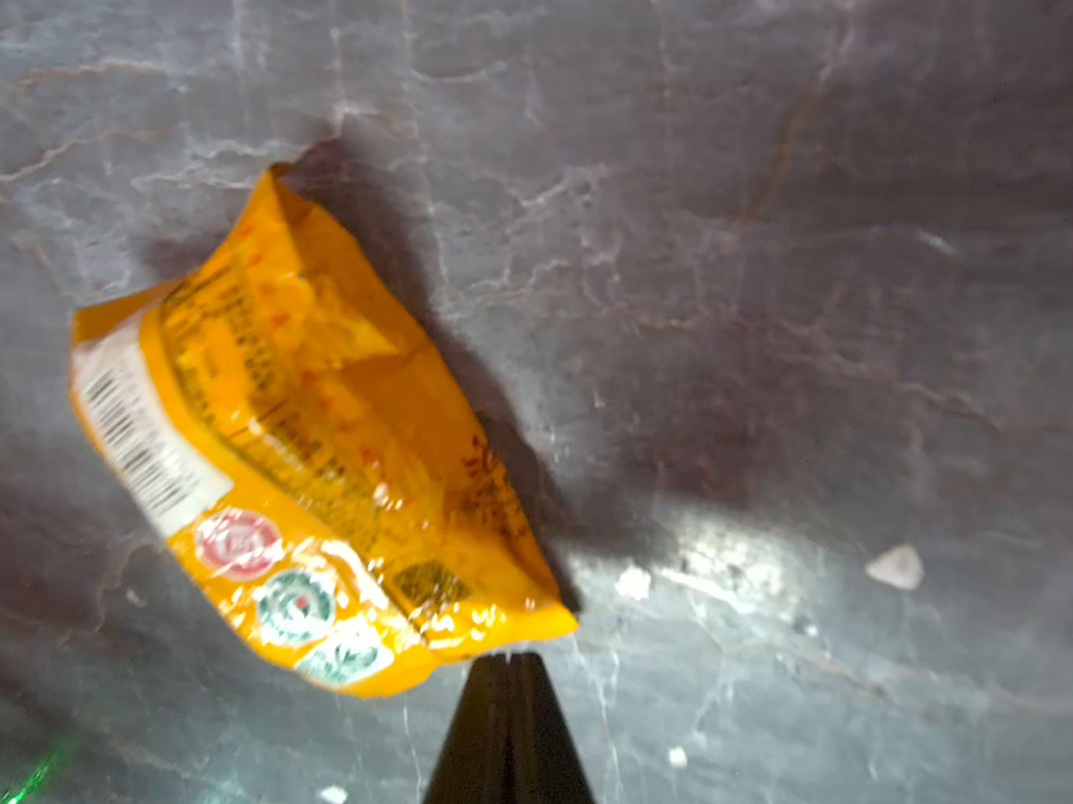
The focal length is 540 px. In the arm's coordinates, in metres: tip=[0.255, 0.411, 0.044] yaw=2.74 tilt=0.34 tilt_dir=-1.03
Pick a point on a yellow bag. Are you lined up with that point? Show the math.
Yellow bag: pixel (274, 409)
Going straight down, the gripper lands at: (523, 636)
Gap right in the picture ≈ -0.041 m
Gap up in the picture ≈ 0.046 m
Picture right, in the arm's axes = (cos(yaw), sin(yaw)) = (cos(2.74), sin(2.74)) = (-0.920, 0.391)
Picture up, in the arm's axes = (-sin(yaw), cos(yaw)) = (-0.391, -0.920)
Move = gap right × picture right + gap up × picture up = -0.041 × (-0.920, 0.391) + 0.046 × (-0.391, -0.920) = (0.020, -0.058) m
Target = tip + move = (0.255, 0.411) + (0.020, -0.058) = (0.275, 0.353) m
Length of the move = √(0.020² + (-0.058)²) = 0.061 m
Lined up (within 0.02 m)? 0.061 ≥ 0.02, so no
